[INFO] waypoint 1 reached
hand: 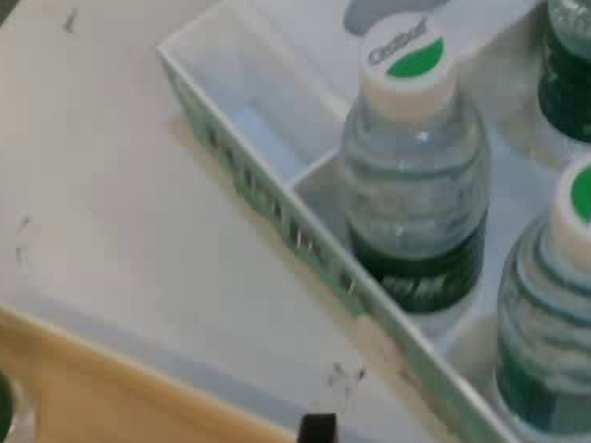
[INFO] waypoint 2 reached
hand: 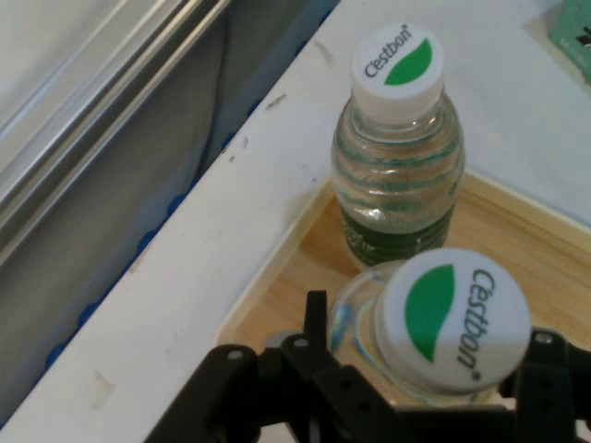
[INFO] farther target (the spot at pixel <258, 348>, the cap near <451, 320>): The spot at pixel <258, 348>.
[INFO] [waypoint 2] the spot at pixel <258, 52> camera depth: 75.6 cm.
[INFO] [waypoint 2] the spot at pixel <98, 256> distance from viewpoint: 60.8 cm.
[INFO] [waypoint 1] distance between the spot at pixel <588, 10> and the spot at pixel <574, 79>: 4.4 cm.
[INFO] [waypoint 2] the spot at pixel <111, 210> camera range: 61.3 cm.
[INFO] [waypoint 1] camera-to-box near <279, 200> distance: 44.5 cm.
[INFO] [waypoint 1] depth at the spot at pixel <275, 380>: 47.0 cm.
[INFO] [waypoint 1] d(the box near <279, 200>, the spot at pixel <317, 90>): 5.4 cm.
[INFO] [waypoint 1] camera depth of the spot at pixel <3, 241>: 53.6 cm.
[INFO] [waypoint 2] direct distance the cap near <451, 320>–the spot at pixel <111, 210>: 53.5 cm.
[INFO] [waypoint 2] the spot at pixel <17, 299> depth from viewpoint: 51.9 cm.
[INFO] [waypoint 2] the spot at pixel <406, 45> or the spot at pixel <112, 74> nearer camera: The spot at pixel <406, 45>.
